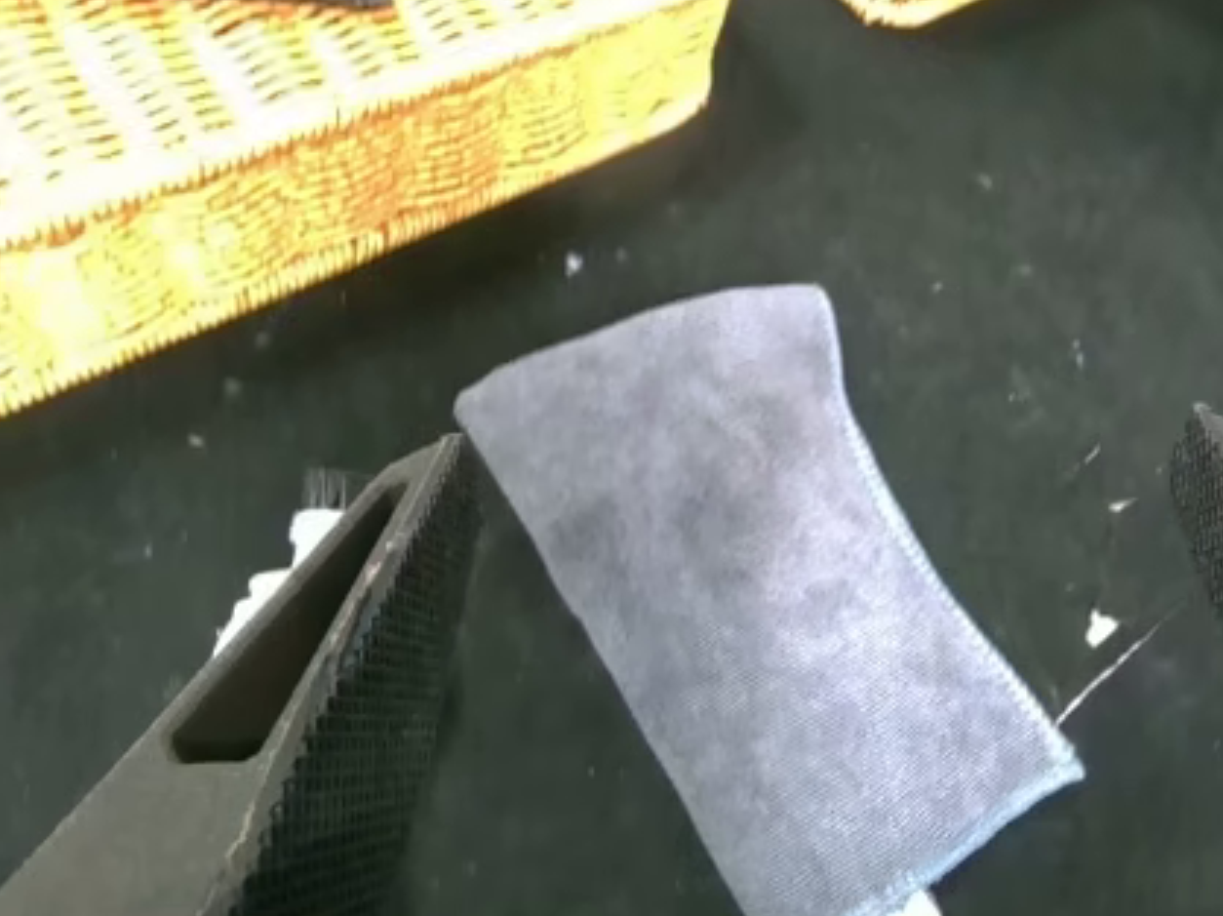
> How far back from the lens is the cloth at pixel (855, 738) in m? A rough figure will do. Just the number.
0.24
> How long does the cloth at pixel (855, 738) measure from end to end in m? A rough figure will do. Just the number.
0.17
